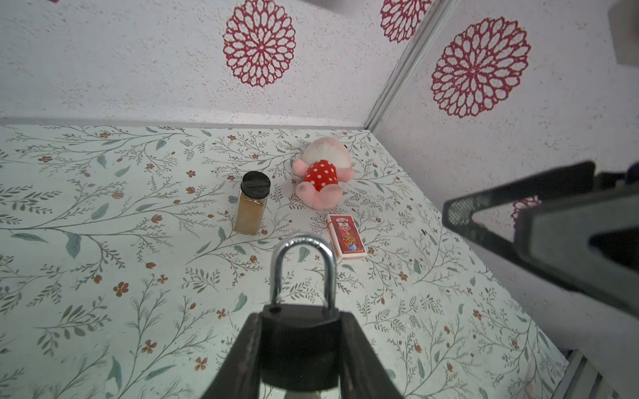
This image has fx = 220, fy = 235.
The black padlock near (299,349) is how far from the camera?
Roughly 80 millimetres
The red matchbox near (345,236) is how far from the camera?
Roughly 434 millimetres
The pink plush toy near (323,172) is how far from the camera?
Roughly 462 millimetres
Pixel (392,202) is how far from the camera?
Roughly 581 millimetres
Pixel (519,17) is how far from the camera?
Roughly 482 millimetres
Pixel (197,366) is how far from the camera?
Roughly 265 millimetres
